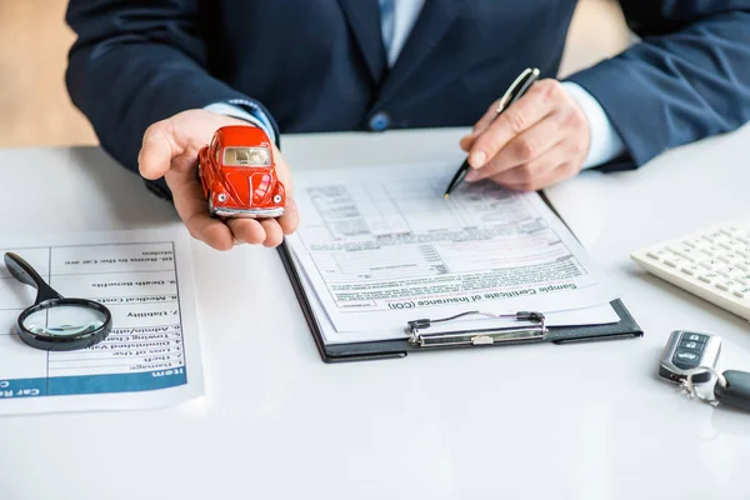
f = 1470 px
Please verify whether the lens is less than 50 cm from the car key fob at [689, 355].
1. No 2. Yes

1

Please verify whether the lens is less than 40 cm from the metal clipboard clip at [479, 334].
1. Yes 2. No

2

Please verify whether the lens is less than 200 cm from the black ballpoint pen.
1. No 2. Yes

2

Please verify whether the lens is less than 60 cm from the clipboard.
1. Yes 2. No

2

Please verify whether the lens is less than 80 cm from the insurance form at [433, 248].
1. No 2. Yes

1

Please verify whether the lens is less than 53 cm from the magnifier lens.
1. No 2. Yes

1

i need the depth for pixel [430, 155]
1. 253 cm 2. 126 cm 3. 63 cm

2

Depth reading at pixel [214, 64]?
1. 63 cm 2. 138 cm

2

